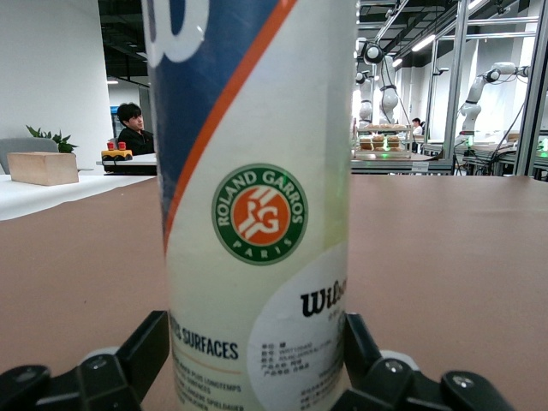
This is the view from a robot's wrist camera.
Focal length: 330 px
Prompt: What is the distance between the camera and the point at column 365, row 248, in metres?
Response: around 0.424 metres

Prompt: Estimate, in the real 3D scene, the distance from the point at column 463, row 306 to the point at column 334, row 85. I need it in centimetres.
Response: around 25.6 centimetres

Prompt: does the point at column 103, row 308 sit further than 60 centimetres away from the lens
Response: no

